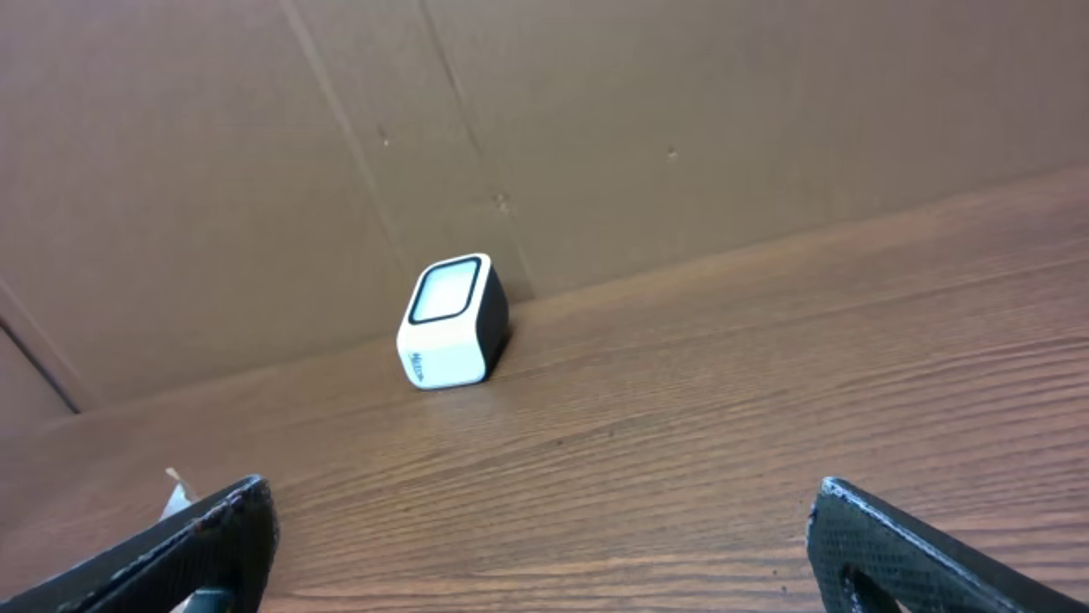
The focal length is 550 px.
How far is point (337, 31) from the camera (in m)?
0.571
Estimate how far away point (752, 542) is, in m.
0.284
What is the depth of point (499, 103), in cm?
57.6
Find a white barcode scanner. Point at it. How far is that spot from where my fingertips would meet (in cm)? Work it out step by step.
Where the fingertips would meet: at (538, 507), depth ≈ 9.5 cm
White barcode scanner: at (451, 332), depth ≈ 51.5 cm
Forward = object depth − fingertip depth = 51.5 − 9.5 = 42.0 cm
Right of the fingertips ≈ -8.1 cm
Down from the fingertips ≈ -0.8 cm
Total distance = √(forward² + right² + down²) = √(42.0² + (-8.1)² + (-0.8)²) = 42.8 cm
